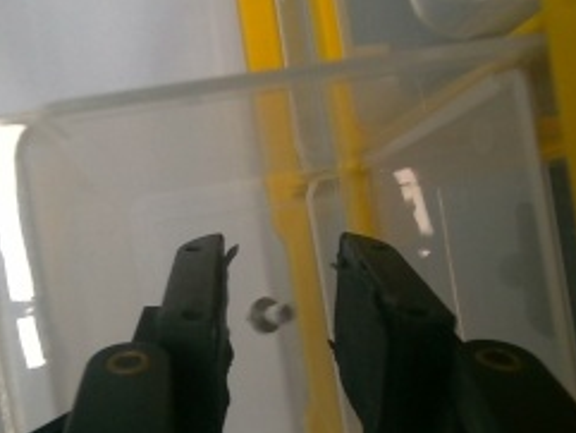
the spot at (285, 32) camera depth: 243 millimetres
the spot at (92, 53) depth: 256 millimetres
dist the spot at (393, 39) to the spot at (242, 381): 182 millimetres
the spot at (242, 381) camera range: 258 millimetres
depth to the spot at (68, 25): 255 millimetres
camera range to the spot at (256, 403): 258 millimetres
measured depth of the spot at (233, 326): 258 millimetres
